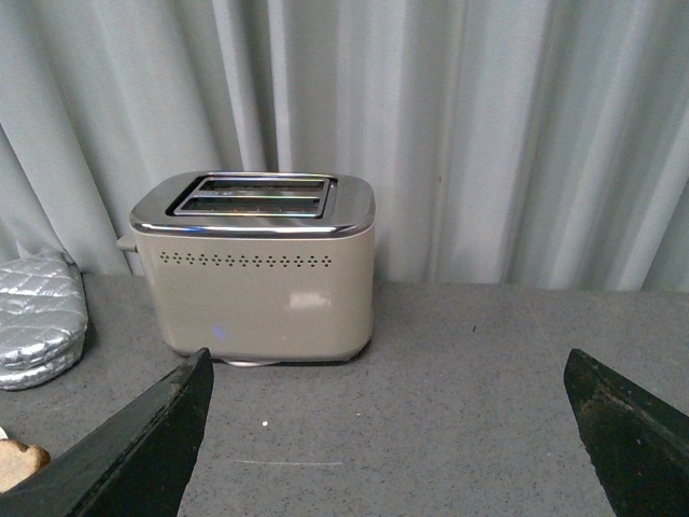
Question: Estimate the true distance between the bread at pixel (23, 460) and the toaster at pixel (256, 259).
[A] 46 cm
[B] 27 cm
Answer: B

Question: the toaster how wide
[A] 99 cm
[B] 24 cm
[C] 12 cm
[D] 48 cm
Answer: B

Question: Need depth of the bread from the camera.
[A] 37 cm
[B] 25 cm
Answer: A

